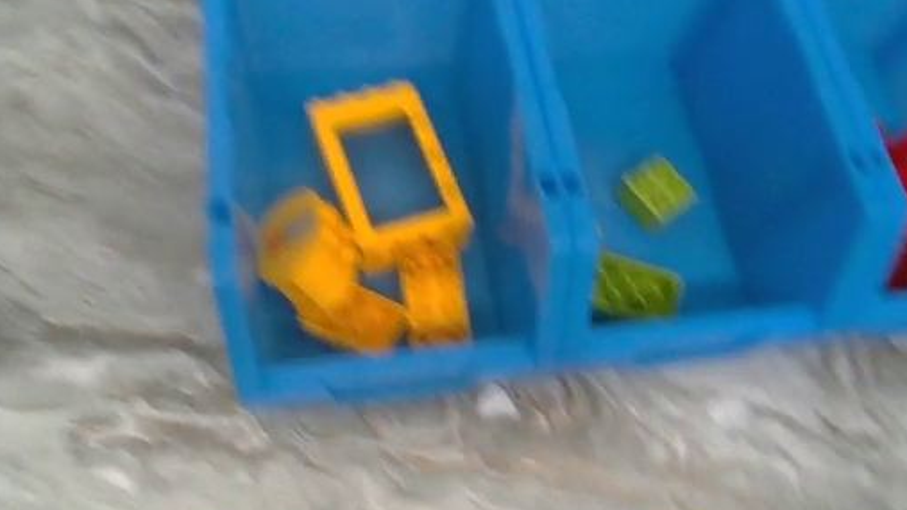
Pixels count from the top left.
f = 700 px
Input: What depth would a depth sensor at the camera report for the orange legos at 331,280? Give it in inches. Just the number.
Output: 13.9
Input: Please determine how far apart the orange legos at 331,280 and the green legos at 657,190 are. Give it in inches. Just the number.
Output: 8.0
Input: How broad is the green legos at 657,190? Give it in inches. Just the number.
Output: 1.5
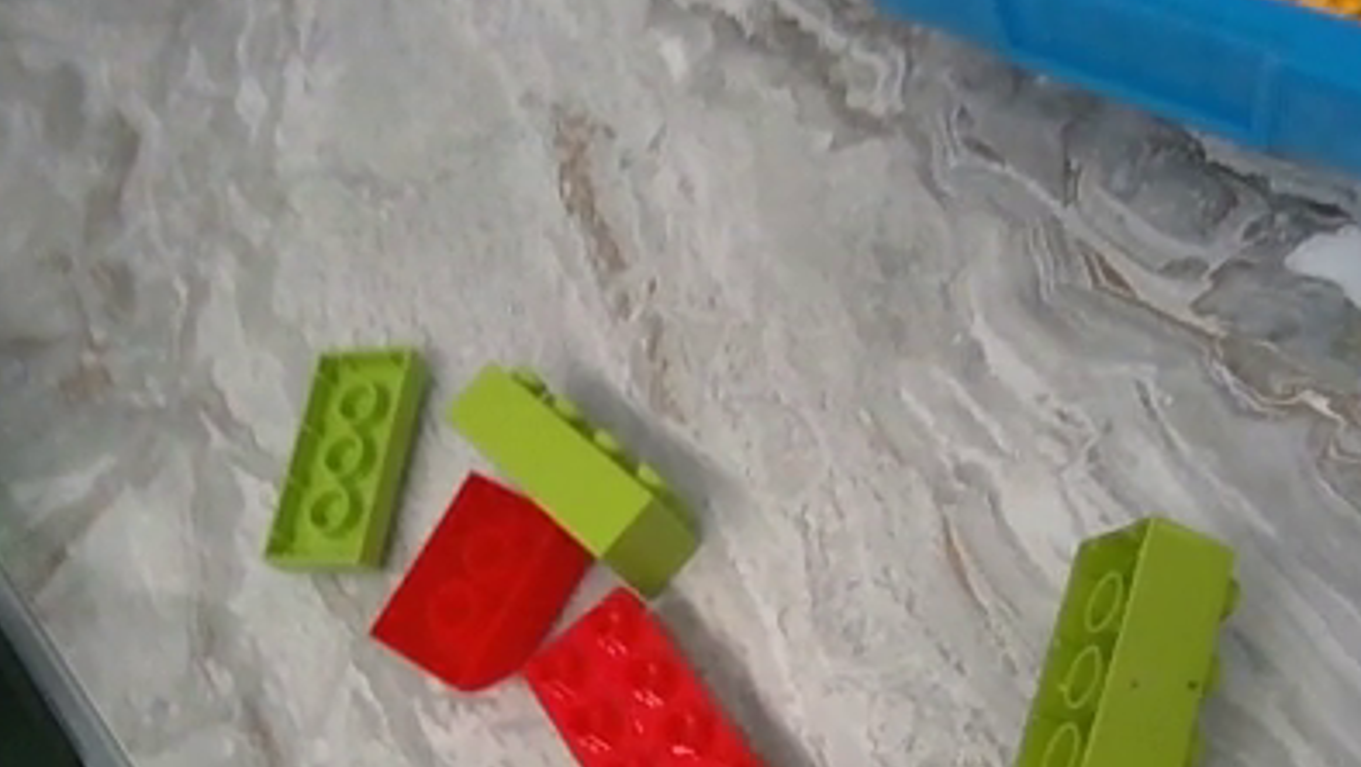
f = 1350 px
Input: What depth would a depth sensor at the camera report for the lime brick? Give it in inches. Just the number.
Output: 12.5
Input: How broad is the lime brick? Give it in inches. Just the number.
Output: 0.9
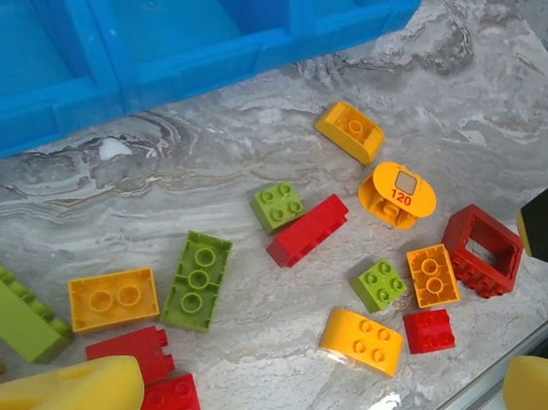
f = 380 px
Input: What depth would a depth sensor at the camera report for the orange rounded brick at 361,341? Give it in inches. Just the number.
Output: 11.0
Input: How broad is the orange rounded brick at 361,341? Give it in inches. Just the number.
Output: 1.3
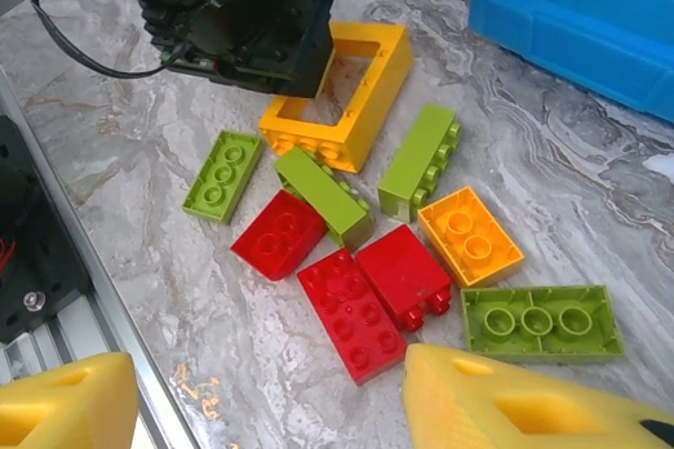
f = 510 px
Input: What depth would a depth sensor at the camera report for the metal rail? Give it in inches. Just the number.
Output: 12.5
Input: How broad is the orange brick? Give it in inches. Just the number.
Output: 1.3
